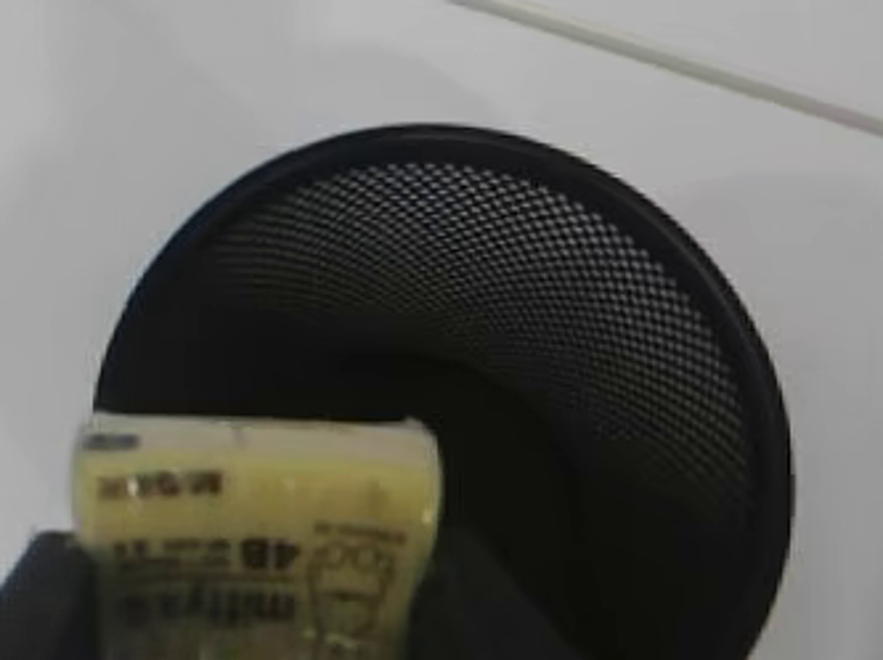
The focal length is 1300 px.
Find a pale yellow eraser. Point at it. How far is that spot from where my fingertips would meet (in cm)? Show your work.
Where the fingertips would meet: pixel (245, 571), depth ≈ 12.1 cm
Pale yellow eraser: pixel (261, 547), depth ≈ 11.3 cm
Forward = object depth − fingertip depth = 11.3 − 12.1 = -0.8 cm
Right of the fingertips ≈ 0.1 cm
Down from the fingertips ≈ -0.4 cm
Straight-line distance = √(forward² + right² + down²) = √((-0.8)² + 0.1² + (-0.4)²) = 0.9 cm
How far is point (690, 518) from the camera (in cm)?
16.8
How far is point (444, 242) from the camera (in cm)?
18.9
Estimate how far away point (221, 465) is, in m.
0.11
